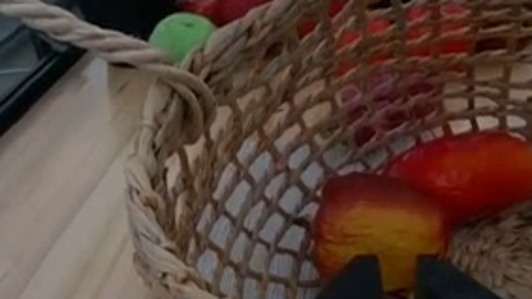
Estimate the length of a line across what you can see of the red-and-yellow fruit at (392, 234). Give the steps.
Actual size ~ 6.9 cm
Edge pixels: (313, 220), (446, 244)
Apparent size = sqrt((446 - 313)**2 + (244 - 220)**2) = 135 px
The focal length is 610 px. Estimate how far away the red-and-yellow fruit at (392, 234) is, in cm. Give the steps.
Distance = focal length * actual size / apparent size = 610 * 6.9 / 135 = 31.2 cm
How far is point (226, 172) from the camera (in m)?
0.315
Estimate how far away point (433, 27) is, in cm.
32.4
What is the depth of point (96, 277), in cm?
43.2
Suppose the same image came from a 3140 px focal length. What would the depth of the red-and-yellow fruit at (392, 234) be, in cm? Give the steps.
Distance = focal length * actual size / apparent size = 3140 * 6.9 / 135 = 160.5 cm
